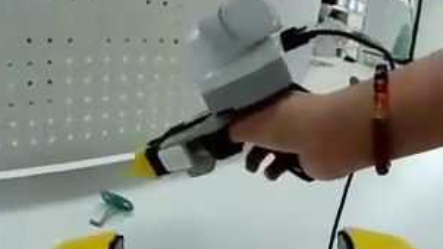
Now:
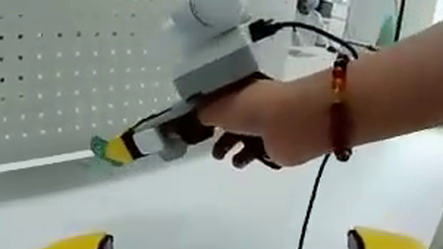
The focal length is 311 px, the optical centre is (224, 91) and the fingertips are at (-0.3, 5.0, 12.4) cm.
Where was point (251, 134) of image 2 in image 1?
[286, 150]
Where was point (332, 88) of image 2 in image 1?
[374, 103]
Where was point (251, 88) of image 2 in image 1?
[285, 103]
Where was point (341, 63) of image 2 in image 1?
[382, 76]
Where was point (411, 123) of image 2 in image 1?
out of view
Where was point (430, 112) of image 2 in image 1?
out of view
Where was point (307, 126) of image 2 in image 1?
[344, 141]
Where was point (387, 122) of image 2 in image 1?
[426, 135]
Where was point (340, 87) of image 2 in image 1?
[383, 102]
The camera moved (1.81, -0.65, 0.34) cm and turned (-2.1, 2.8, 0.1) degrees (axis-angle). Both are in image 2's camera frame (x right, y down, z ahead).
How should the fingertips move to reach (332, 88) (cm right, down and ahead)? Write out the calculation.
Match in image 1: (374, 103)
Lens distortion: too large to triangulate
Depth ~ 18.7 cm
Right of the camera ~ 6.8 cm
Down from the camera ~ -0.2 cm
From the fingertips = (right, down, depth) - fingertips = (6.8, -0.2, 18.7) - (-0.3, 5.0, 12.4) = (7.1, -5.2, 6.3) cm
Would closing now pinch that exact spot? no
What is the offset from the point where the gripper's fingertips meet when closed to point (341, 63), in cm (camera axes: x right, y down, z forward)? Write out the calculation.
Match in image 1: (382, 76)
Lens distortion: too large to triangulate
Depth ~ 19.0 cm
Right of the camera ~ 7.5 cm
Down from the camera ~ -1.8 cm
From the fingertips = (right, down, depth) - fingertips = (7.5, -1.8, 19.0) - (-0.3, 5.0, 12.4) = (7.8, -6.8, 6.6) cm
Would closing now pinch that exact spot? no
